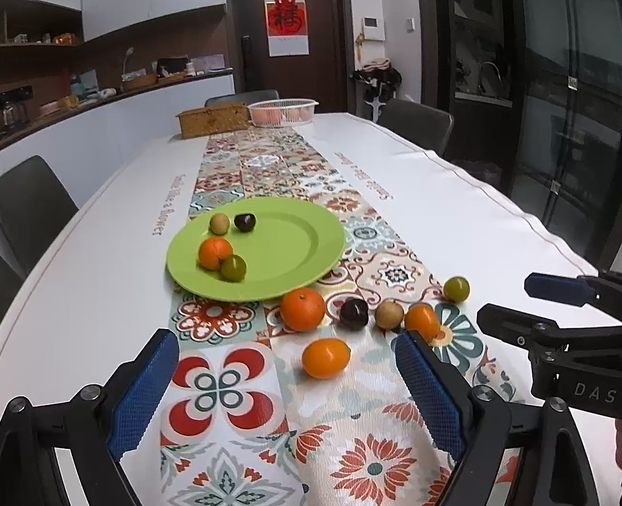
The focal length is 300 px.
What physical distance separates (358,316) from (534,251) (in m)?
0.318

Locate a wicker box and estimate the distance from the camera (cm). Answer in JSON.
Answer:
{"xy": [212, 118], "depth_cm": 94.2}

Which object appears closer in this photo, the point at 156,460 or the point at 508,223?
the point at 156,460

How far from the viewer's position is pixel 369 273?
324mm

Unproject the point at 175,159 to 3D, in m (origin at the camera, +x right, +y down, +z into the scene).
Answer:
(-0.381, -0.267, 0.744)

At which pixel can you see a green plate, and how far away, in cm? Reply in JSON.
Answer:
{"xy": [290, 256], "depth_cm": 34.5}

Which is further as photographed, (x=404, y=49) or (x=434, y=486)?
(x=404, y=49)

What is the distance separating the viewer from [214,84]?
1656 millimetres

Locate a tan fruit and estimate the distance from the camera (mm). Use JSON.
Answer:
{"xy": [220, 223], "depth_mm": 378}

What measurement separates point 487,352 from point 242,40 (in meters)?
2.512

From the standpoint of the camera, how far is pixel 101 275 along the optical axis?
0.329m

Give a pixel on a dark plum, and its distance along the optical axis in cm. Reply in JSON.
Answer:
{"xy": [244, 221], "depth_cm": 38.1}

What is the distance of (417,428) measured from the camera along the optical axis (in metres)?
0.180

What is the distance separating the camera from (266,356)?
0.239 meters

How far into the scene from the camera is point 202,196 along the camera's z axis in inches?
20.25

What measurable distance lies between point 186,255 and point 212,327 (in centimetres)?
11.4

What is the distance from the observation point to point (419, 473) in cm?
15.0

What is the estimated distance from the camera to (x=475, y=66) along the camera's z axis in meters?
2.104

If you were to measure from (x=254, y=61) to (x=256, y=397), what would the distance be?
8.099 ft

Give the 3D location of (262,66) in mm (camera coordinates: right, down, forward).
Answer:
(-363, -1515, 2034)

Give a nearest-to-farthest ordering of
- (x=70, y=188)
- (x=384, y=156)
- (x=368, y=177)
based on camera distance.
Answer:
(x=368, y=177)
(x=384, y=156)
(x=70, y=188)

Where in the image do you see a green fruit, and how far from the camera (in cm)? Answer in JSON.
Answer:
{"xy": [456, 287], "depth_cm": 27.0}
